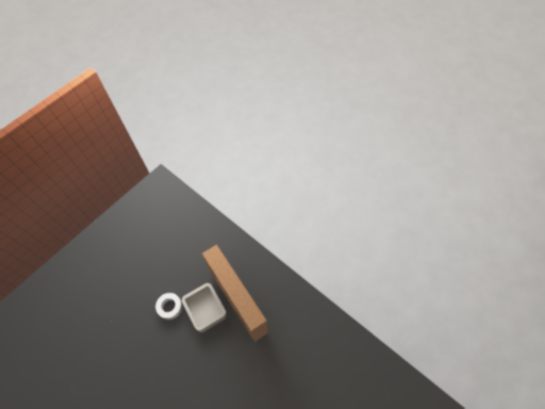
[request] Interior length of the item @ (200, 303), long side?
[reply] Roughly 0.07m.
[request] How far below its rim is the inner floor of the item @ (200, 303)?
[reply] Roughly 0.02m.
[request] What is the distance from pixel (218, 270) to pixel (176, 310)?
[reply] Roughly 0.16m.
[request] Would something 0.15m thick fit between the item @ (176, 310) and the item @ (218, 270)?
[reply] No.
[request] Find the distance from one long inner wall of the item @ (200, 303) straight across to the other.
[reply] Roughly 0.06m.
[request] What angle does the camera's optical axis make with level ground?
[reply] Roughly 62°.
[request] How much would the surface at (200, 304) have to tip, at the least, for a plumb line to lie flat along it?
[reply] Roughly 90°.
